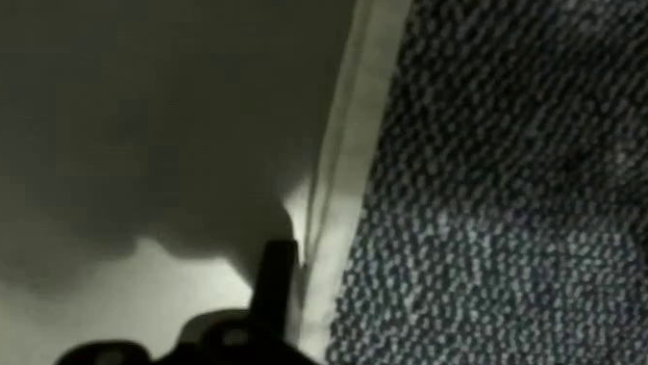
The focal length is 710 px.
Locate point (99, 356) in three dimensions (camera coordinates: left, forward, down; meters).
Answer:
(0.033, 0.108, 0.026)

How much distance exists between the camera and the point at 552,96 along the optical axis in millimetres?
148

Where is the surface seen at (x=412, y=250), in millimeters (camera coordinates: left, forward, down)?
(-20, 154, 15)

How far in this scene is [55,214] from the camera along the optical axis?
0.495 feet

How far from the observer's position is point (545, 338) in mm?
167

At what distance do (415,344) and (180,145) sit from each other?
6.9cm

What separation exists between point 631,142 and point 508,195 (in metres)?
0.03

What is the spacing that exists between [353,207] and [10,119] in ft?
0.23

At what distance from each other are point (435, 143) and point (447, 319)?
42 millimetres

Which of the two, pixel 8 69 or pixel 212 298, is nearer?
pixel 8 69

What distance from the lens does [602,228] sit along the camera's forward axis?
160 millimetres

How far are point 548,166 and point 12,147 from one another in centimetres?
11.2

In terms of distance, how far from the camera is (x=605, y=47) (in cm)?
14.7

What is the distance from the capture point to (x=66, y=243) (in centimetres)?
15.3

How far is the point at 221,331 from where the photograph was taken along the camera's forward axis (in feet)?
0.38

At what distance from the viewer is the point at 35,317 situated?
157 millimetres

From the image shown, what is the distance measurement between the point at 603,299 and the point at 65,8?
135 millimetres

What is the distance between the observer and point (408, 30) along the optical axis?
0.14 meters

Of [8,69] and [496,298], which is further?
[496,298]

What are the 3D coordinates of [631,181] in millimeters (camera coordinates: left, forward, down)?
(-71, 158, 0)
